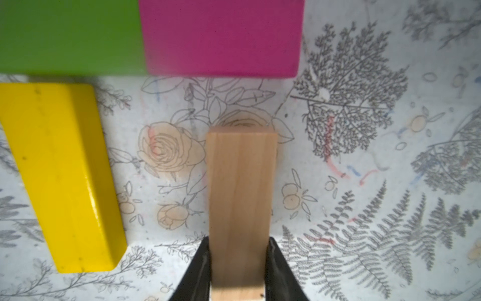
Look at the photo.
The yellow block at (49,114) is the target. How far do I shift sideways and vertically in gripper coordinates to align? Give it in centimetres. left 8.0 centimetres and up 6.9 centimetres
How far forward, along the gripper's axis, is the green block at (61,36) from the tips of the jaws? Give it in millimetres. 8 millimetres
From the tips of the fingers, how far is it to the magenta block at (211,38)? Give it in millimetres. 96 millimetres
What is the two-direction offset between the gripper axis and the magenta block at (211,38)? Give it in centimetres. left 1.1 centimetres and up 9.5 centimetres
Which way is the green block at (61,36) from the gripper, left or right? left
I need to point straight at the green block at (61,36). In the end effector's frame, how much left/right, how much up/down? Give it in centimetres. left 6.4 centimetres and up 9.5 centimetres
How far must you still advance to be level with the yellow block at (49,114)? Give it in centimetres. 0.6 centimetres
